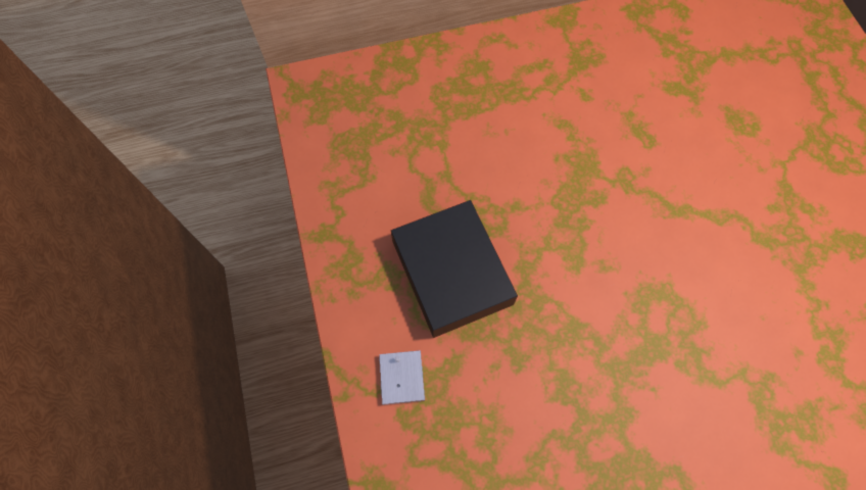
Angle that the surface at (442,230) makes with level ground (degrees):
0 degrees
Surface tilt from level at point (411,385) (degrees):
0 degrees
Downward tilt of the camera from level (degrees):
68 degrees
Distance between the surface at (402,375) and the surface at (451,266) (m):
0.15 m
